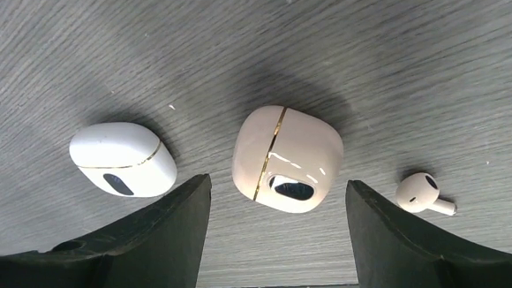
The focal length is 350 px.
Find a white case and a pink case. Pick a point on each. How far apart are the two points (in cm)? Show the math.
White case: pixel (122, 160), depth ~ 16.3 cm
Pink case: pixel (287, 158), depth ~ 13.1 cm
Offset in the image plane ~ 7.8 cm
Depth offset = 16.3 - 13.1 = 3.2 cm
Straight-line distance = sqrt(offset in the image plane**2 + depth offset**2) = sqrt(7.8**2 + 3.2**2) = 8.4 cm
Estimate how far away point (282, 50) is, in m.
0.126
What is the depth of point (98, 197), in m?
0.246
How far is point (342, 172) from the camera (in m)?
0.164
